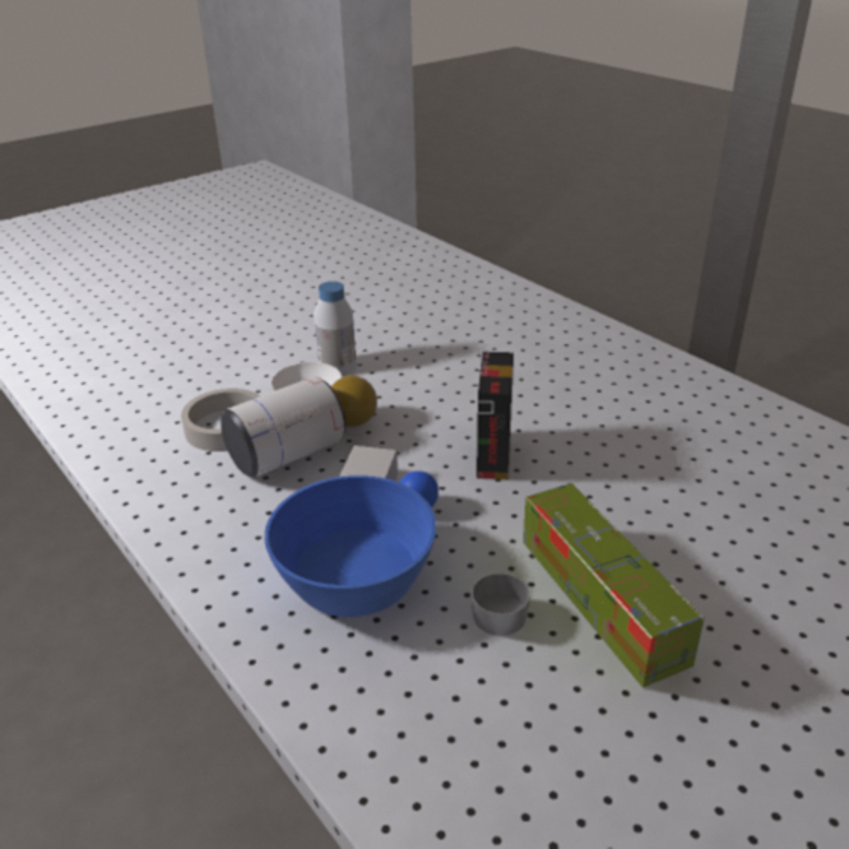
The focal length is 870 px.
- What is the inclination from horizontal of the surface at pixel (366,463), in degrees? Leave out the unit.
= 0
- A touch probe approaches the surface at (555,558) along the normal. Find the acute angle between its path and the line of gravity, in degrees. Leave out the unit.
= 90
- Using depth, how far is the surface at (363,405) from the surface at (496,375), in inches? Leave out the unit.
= 6.4
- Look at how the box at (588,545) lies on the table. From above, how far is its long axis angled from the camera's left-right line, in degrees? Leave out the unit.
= 66
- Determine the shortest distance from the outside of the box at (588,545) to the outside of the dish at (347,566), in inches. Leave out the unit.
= 3.3
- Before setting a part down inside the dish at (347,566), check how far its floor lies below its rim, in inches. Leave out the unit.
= 1.9
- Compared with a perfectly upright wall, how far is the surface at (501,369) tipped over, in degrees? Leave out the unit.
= 90
